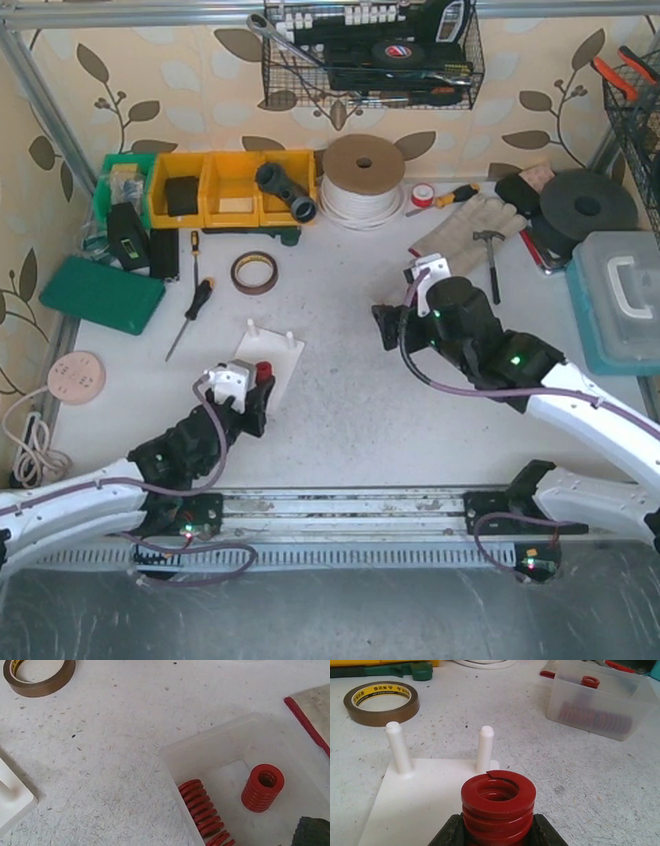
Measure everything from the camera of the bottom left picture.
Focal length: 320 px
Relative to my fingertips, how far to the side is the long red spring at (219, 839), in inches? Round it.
3 in right
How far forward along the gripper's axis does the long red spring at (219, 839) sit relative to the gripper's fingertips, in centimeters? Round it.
14 cm
